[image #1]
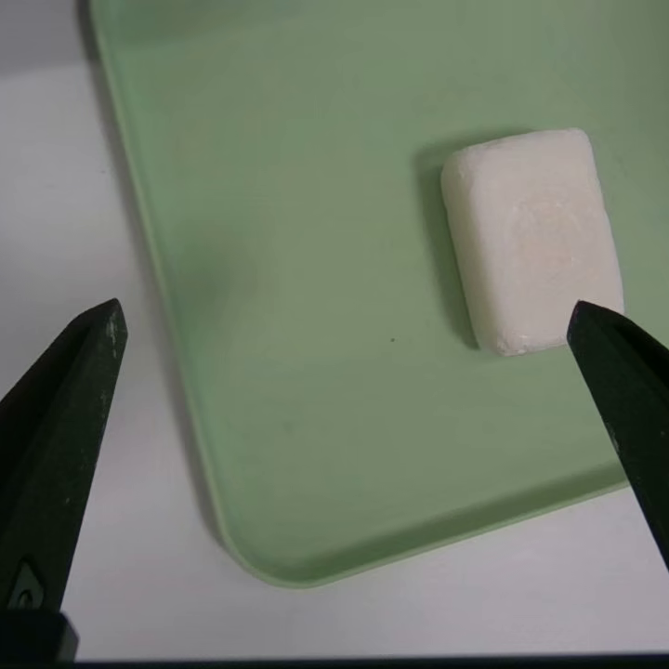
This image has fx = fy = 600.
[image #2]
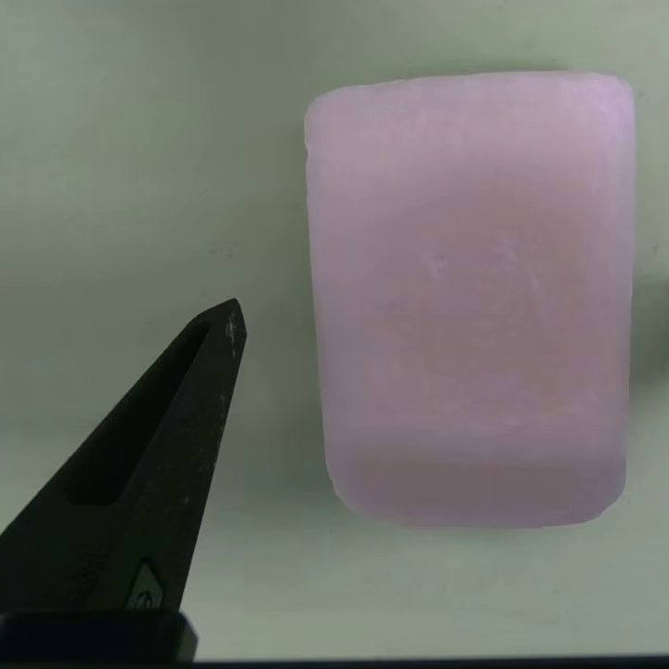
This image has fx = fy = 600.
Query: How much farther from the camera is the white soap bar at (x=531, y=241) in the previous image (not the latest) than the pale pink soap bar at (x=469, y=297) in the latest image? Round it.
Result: 13cm
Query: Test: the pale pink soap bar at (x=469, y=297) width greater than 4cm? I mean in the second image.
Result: yes
